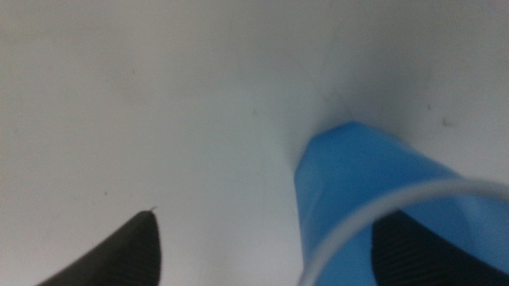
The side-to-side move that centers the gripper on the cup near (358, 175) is four centimetres right.
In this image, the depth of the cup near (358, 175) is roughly fifteen centimetres.
